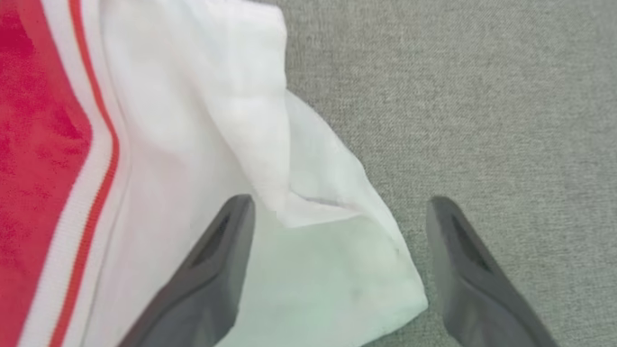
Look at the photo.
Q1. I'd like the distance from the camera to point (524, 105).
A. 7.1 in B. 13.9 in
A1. A

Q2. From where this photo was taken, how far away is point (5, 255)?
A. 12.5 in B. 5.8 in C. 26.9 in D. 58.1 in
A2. B

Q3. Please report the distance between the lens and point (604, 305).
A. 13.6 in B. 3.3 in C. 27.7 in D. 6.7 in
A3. D

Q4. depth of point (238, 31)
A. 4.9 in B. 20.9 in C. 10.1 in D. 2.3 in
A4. A

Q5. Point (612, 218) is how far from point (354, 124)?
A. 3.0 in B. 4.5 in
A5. B

